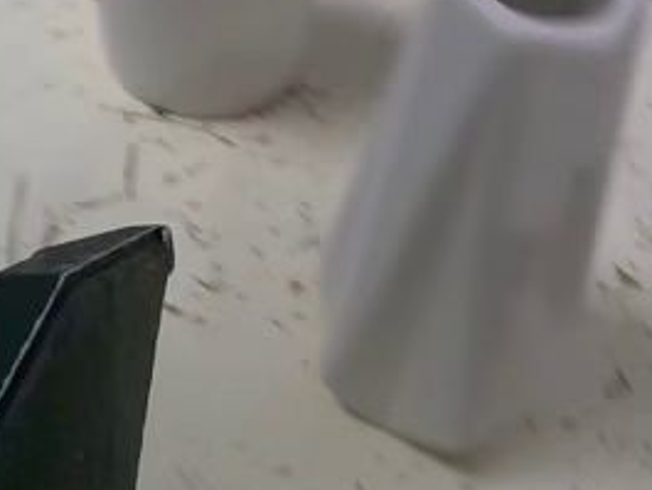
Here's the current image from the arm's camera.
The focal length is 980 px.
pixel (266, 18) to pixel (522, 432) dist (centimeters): 15
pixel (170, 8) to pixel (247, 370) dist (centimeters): 12
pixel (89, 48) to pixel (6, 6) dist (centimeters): 4
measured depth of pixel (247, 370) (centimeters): 29
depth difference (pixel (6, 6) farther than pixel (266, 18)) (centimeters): 6
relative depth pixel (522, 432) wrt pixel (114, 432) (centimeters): 20
